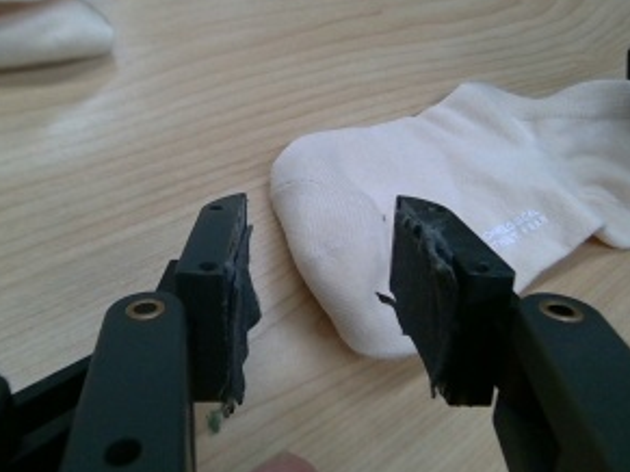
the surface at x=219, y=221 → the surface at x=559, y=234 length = 145 mm
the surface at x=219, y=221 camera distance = 87 mm
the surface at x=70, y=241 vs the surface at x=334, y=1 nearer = The surface at x=70, y=241
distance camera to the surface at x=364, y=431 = 122 mm
